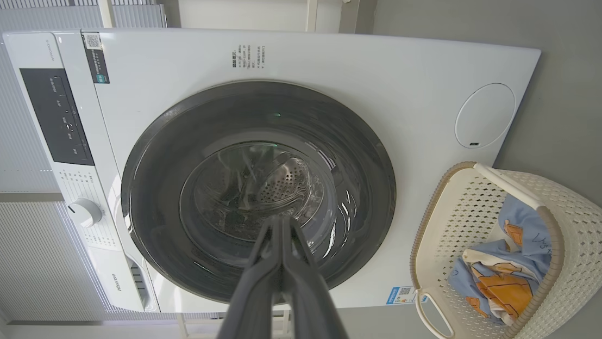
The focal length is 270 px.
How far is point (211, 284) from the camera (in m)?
0.562
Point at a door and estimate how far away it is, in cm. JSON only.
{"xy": [154, 164], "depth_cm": 41.0}
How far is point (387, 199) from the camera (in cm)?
46.6
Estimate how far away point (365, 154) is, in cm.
41.8
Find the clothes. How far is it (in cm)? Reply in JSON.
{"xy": [524, 219], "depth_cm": 39.3}
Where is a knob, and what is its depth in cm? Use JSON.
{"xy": [85, 212], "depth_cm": 47.0}
